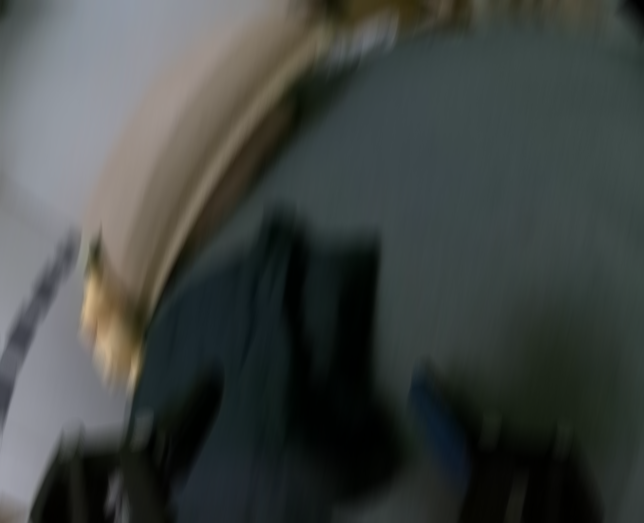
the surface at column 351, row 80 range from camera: 53.2cm
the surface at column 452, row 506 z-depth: 7.8cm
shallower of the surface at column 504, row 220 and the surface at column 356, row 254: The surface at column 504, row 220
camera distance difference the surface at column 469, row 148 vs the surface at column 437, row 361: 6.2cm
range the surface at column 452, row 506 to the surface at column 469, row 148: 23.2cm
